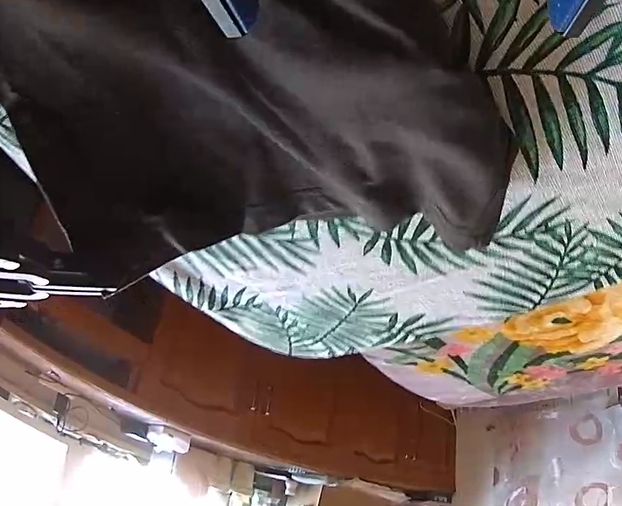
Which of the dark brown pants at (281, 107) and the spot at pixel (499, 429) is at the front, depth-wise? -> the dark brown pants at (281, 107)
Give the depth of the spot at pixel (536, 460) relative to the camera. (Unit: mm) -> approx. 1585 mm
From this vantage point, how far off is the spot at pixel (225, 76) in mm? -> approx. 154 mm
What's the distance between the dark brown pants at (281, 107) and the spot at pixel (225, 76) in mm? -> approx. 24 mm
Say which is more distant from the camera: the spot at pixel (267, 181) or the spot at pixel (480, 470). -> the spot at pixel (480, 470)
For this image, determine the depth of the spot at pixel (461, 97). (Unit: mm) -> approx. 136 mm
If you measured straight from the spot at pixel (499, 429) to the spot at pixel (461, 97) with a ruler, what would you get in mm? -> approx. 1967 mm
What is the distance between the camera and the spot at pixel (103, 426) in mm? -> approx. 1323 mm
